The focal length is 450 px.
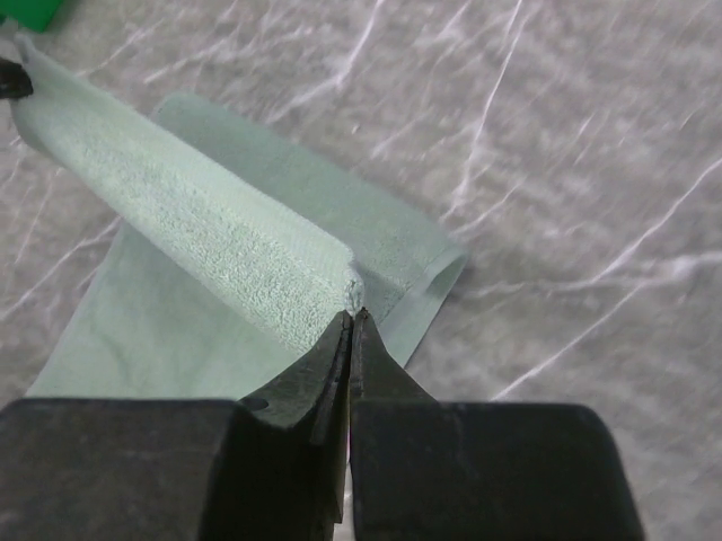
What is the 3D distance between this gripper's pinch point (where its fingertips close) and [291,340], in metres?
0.035

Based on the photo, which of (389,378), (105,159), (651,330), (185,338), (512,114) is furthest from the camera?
(185,338)

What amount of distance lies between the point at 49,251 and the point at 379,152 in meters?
0.300

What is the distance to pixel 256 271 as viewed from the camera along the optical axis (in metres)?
0.191

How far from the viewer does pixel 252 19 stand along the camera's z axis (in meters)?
0.362

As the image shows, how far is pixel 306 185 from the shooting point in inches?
12.81

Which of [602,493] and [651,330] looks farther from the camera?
[651,330]

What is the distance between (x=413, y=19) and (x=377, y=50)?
0.034 meters

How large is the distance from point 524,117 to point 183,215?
22.7 centimetres

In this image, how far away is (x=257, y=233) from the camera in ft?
0.639

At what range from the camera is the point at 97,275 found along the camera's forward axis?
1.200 ft

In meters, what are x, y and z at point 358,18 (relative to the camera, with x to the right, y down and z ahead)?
(-0.009, -0.193, 0.339)

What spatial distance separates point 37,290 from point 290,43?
0.299 metres

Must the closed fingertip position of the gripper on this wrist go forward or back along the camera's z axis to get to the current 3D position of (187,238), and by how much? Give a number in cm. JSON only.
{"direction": "forward", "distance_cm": 6.3}

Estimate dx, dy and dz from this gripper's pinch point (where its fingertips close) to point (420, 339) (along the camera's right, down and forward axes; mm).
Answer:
(39, 29, 148)

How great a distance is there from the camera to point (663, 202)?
0.897 feet

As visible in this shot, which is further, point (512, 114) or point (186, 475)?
point (512, 114)

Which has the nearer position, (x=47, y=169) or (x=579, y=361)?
(x=579, y=361)

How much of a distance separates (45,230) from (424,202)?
0.331 metres

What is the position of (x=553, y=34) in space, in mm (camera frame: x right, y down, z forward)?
(126, -162, 302)

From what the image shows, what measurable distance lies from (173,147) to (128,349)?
0.202 metres

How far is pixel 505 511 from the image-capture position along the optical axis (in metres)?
0.029

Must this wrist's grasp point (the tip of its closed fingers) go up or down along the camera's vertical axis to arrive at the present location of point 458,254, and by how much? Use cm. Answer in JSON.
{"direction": "up", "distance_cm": 2.8}

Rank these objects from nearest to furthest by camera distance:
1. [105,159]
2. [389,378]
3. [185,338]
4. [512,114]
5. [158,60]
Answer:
1. [389,378]
2. [105,159]
3. [512,114]
4. [185,338]
5. [158,60]

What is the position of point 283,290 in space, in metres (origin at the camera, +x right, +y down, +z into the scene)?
(-0.035, 0.009, 0.179)

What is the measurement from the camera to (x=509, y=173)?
0.977 ft

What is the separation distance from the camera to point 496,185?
0.298 metres
